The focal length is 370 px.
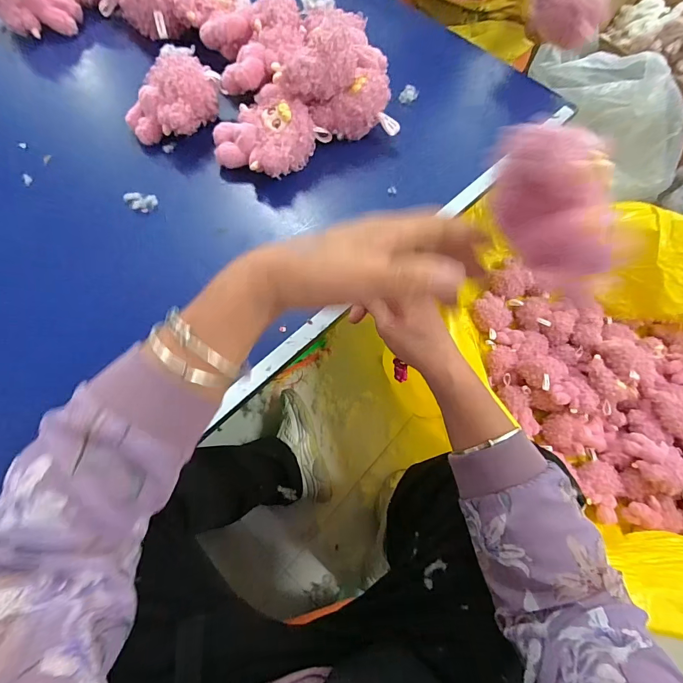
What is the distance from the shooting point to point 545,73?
1089 mm

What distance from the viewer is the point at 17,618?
0.539 feet

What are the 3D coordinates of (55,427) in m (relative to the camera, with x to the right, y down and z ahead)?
(-0.169, 0.051, 0.213)

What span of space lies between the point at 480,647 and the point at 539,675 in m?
0.116

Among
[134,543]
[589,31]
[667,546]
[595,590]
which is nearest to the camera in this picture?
[134,543]

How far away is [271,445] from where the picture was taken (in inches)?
29.30

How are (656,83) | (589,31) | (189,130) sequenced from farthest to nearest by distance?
(656,83), (589,31), (189,130)

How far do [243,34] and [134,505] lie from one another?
1.928 ft

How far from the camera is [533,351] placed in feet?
3.076

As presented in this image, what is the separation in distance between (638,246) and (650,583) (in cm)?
72.8

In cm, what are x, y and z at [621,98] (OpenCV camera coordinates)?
(65.8, -57.1, 90.2)

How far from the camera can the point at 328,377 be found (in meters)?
0.945

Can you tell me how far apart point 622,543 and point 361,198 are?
0.741 metres

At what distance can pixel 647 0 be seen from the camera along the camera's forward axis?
1168 millimetres

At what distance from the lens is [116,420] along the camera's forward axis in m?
0.212

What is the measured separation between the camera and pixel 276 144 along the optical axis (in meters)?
0.450

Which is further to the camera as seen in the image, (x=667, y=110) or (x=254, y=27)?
(x=667, y=110)

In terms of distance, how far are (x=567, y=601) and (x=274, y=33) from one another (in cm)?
68.9

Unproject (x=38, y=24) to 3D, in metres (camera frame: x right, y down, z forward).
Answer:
(-0.464, -0.484, 0.565)

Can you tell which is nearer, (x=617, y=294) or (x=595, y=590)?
(x=595, y=590)

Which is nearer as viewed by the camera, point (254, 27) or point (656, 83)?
point (254, 27)

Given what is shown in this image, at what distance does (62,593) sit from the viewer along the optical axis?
0.191 m

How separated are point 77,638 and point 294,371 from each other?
2.517ft
